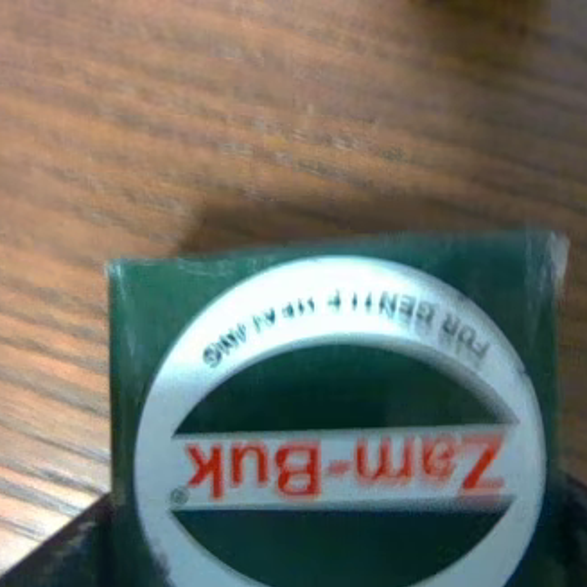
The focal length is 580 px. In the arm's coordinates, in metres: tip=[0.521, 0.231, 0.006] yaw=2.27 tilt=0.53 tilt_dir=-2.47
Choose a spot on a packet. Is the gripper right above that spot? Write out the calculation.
Packet: pixel (340, 481)
Where the gripper would land: (314, 534)
Offset right in the picture ≈ 0.002 m
Offset up in the picture ≈ 0.012 m
Picture right, in the arm's axes = (cos(yaw), sin(yaw)) = (cos(2.27), sin(2.27)) = (-0.644, 0.765)
Picture up, in the arm's axes = (-sin(yaw), cos(yaw)) = (-0.765, -0.644)
Move = offset right × picture right + offset up × picture up = 0.002 × (-0.644, 0.765) + 0.012 × (-0.765, -0.644) = (-0.010, -0.006) m
Target = tip + move = (0.521, 0.231) + (-0.010, -0.006) = (0.511, 0.225) m
Distance to move = √((-0.010)² + (-0.006)²) = 0.012 m
Lined up (within 0.02 m)? 0.012 < 0.02, so yes
